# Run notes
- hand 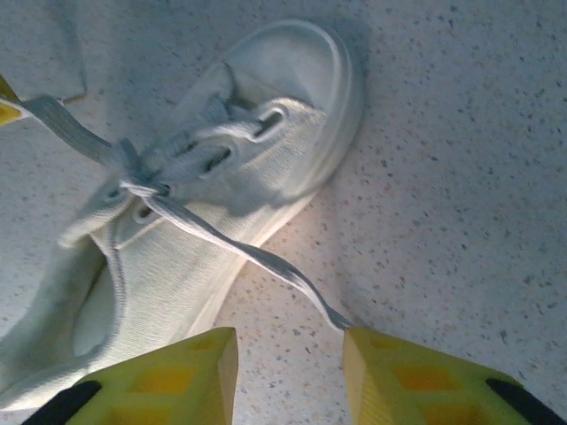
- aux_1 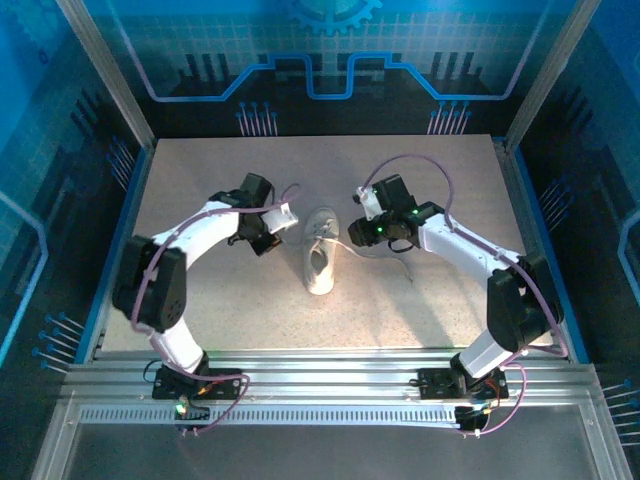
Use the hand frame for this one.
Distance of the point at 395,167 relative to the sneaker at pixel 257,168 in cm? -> 8.7 centimetres.
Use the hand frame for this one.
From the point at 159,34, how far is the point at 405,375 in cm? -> 28.6 centimetres.
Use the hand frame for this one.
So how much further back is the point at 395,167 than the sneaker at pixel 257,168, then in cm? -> 3.6 centimetres.
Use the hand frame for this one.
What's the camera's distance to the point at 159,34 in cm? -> 26.4 centimetres.
